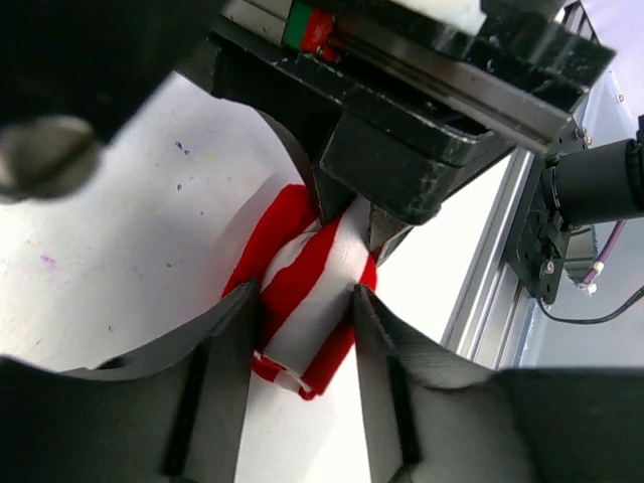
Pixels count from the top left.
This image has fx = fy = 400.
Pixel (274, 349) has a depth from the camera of 14 cm.
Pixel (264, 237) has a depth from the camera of 16 cm.
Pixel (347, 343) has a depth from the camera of 15 cm.
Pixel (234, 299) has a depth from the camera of 12 cm.
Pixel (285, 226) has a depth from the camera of 17 cm.
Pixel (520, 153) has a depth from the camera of 33 cm.
